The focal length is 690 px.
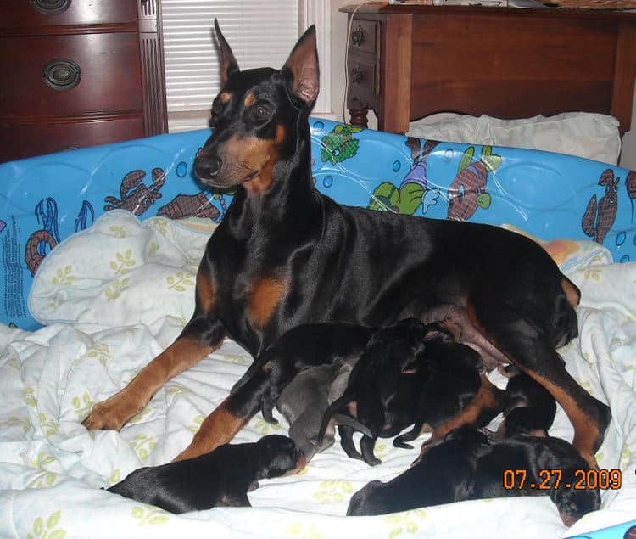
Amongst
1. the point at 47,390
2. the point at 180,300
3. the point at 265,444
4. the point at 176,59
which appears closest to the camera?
the point at 265,444

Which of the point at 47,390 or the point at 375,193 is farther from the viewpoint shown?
the point at 375,193

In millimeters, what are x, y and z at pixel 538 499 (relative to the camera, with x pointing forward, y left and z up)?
(1931, -622, -647)

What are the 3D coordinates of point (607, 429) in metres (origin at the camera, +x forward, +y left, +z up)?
(2.31, -0.97, -0.54)

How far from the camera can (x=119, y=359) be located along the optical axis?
2754 millimetres

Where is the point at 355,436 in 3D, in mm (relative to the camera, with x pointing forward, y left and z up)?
(2516, -138, -613)

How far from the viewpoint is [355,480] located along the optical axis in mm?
2223

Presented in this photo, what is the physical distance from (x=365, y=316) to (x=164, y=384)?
33.3 inches

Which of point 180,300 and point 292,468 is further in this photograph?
point 180,300

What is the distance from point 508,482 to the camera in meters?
2.00

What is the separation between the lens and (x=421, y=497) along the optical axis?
6.23ft

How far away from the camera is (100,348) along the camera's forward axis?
8.92ft

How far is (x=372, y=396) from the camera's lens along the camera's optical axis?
2223 millimetres

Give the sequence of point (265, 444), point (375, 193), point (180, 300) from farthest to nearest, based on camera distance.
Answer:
point (375, 193), point (180, 300), point (265, 444)

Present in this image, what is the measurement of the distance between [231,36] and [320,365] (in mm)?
3263

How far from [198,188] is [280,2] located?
200 centimetres

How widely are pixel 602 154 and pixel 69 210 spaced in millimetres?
3054

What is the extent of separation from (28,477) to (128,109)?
92.2 inches

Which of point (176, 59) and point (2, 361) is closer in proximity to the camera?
point (2, 361)

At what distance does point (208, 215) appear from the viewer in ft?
12.0

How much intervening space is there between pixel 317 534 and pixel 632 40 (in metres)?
3.42

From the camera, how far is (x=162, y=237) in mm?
3439

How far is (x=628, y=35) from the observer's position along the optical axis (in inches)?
153
